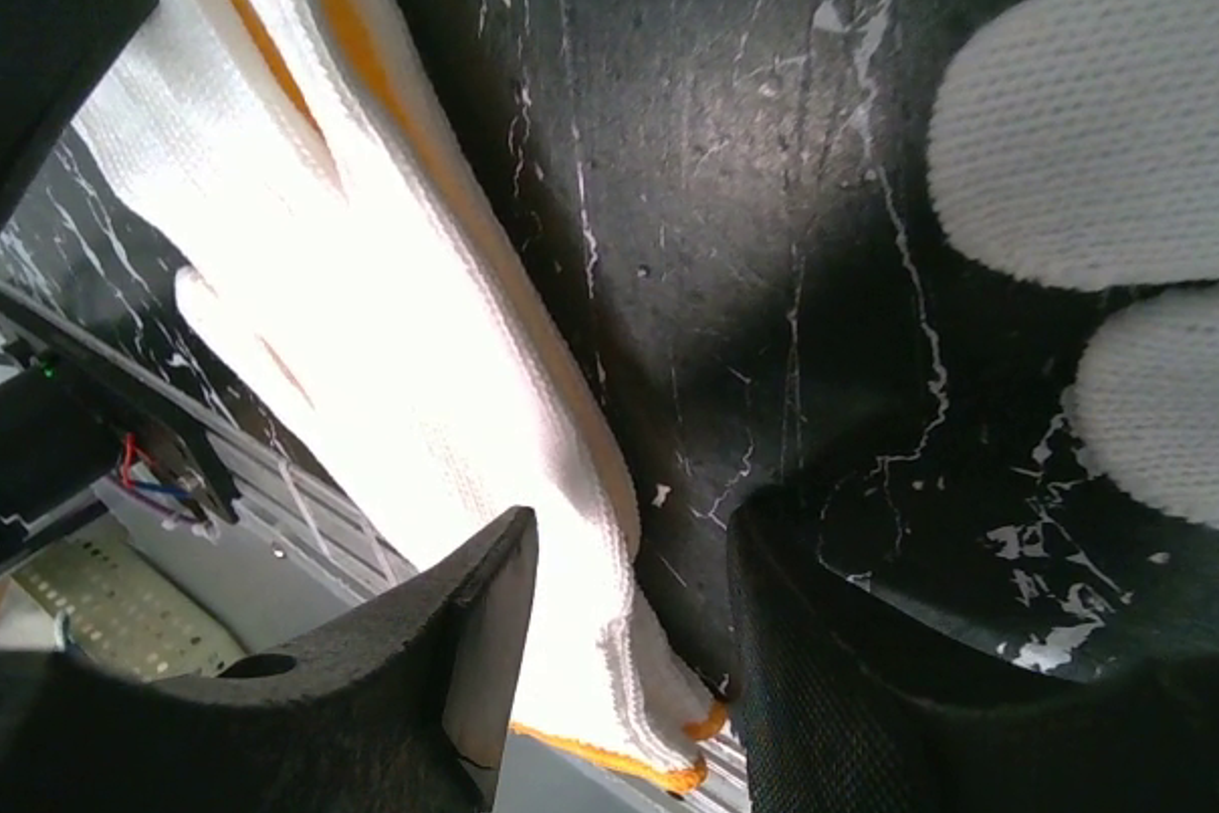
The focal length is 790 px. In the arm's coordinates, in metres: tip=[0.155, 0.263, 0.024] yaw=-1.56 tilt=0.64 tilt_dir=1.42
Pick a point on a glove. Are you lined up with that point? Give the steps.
Glove: pixel (382, 352)
Where the gripper would land if lowered straight down: (671, 483)
Offset right in the image ≈ -0.071 m
Offset up in the image ≈ 0.006 m
Image right, in the arm's axes = (cos(yaw), sin(yaw)) = (cos(-1.56), sin(-1.56)) = (0.011, -1.000)
Image up, in the arm's axes = (-sin(yaw), cos(yaw)) = (1.000, 0.011)
Move = offset right × image right + offset up × image up = -0.071 × (0.011, -1.000) + 0.006 × (1.000, 0.011) = (0.005, 0.071) m
Goal = tip + move = (0.155, 0.263) + (0.005, 0.071) = (0.160, 0.334) m
Distance to move = √(0.005² + 0.071²) = 0.071 m
Lined up (within 0.02 m)? 0.071 ≥ 0.02, so no
